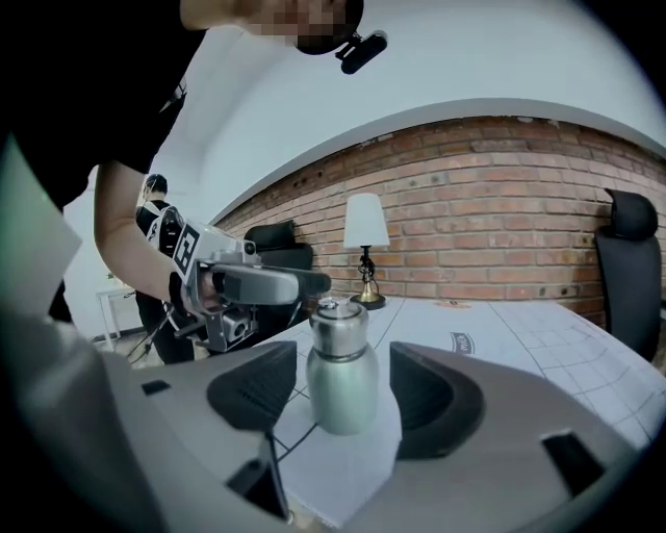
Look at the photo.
Question: Depth reading at pixel [338, 403], in mm?
Answer: 111 millimeters

Question: I want to know how far the bottle located at [342, 395] is from pixel [266, 188]. Answer in mm.
Answer: 1279 millimeters

Question: I want to know how far pixel [266, 188] is from the camera. Answer in mm.
Answer: 1050 millimeters

